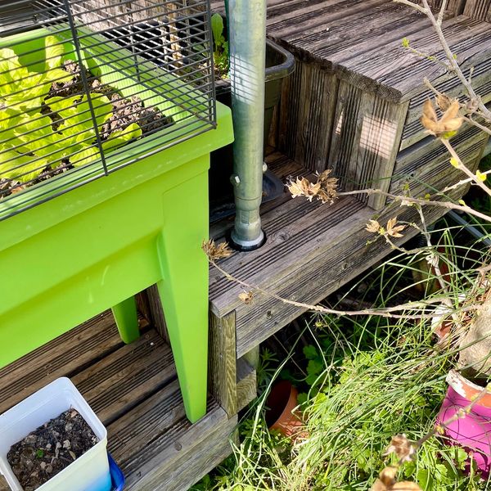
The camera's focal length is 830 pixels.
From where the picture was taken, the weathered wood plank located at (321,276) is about 1.94 m away.
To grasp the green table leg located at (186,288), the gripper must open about 0.09 m.
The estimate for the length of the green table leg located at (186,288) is 0.47 m.
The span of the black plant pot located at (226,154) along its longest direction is 0.41 m.
